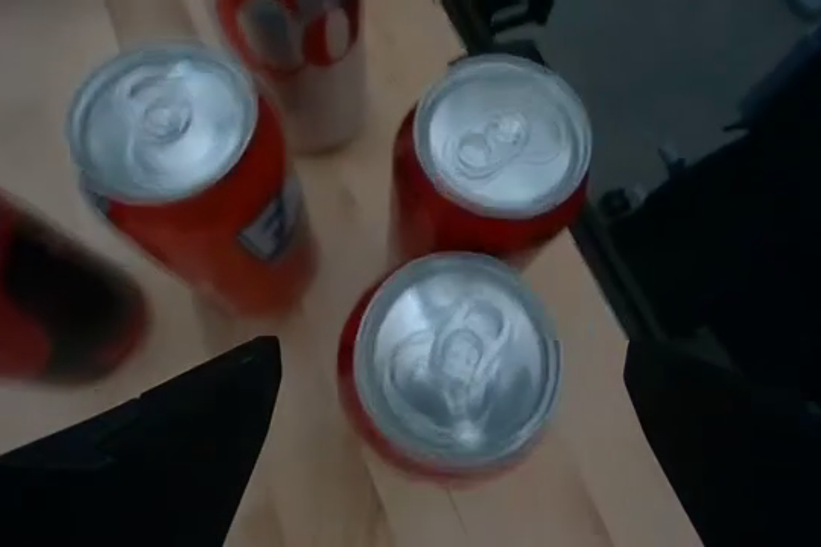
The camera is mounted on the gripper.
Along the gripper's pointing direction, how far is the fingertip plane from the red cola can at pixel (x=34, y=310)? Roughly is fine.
5 cm
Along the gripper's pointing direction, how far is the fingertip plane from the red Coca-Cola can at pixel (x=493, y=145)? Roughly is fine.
6 cm
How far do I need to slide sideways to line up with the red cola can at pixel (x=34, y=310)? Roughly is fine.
14 cm left
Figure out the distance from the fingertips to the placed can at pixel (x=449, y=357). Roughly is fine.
2 cm
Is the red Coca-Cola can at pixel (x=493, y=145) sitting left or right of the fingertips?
right
